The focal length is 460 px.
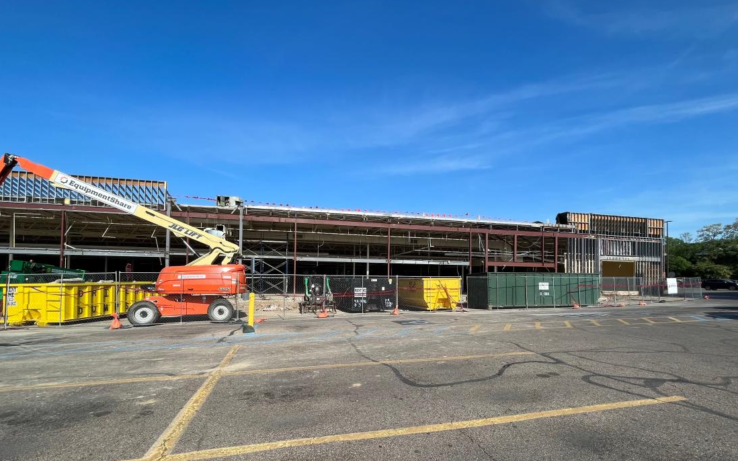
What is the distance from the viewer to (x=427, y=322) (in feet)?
56.7

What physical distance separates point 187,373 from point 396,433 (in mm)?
4563

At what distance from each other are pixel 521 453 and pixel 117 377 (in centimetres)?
652

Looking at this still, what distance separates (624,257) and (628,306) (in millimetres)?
20248

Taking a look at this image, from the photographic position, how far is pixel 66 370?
8310mm

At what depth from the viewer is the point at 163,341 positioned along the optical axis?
39.3 ft

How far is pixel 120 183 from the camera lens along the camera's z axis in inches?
1151

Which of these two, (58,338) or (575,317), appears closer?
(58,338)

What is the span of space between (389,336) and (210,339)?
4.83 m

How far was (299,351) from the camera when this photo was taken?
10.2 metres

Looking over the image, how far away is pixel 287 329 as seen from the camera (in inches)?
578

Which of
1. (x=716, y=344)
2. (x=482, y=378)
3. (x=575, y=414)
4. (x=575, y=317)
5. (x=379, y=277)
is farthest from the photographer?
(x=379, y=277)

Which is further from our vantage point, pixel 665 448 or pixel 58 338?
pixel 58 338

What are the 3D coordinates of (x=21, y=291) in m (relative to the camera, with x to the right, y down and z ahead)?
(-12.18, 2.15, 16.32)

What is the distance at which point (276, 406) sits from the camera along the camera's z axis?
5.93 metres

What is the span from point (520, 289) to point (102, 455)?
2456 centimetres

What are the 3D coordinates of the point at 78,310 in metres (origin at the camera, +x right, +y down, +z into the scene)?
(-10.90, 2.99, 17.46)

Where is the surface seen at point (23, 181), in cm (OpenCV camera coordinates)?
(-2036, -291, 2726)

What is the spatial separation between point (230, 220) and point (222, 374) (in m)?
24.1

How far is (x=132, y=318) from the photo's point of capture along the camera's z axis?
53.5ft

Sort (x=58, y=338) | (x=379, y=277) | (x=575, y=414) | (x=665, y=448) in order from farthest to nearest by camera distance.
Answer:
1. (x=379, y=277)
2. (x=58, y=338)
3. (x=575, y=414)
4. (x=665, y=448)

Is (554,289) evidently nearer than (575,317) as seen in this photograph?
No

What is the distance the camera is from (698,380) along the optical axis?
7.04 m
